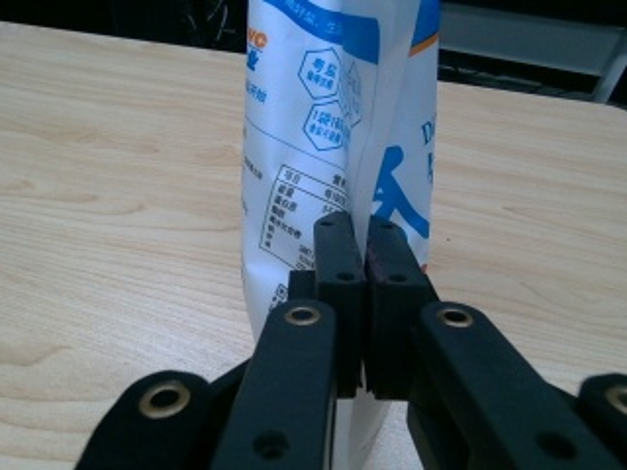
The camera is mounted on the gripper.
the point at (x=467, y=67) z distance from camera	151.0 cm.
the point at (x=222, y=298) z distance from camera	21.5 cm.
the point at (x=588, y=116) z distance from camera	35.4 cm.
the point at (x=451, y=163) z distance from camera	30.1 cm.
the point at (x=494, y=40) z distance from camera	137.5 cm.
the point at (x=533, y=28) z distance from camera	131.2 cm.
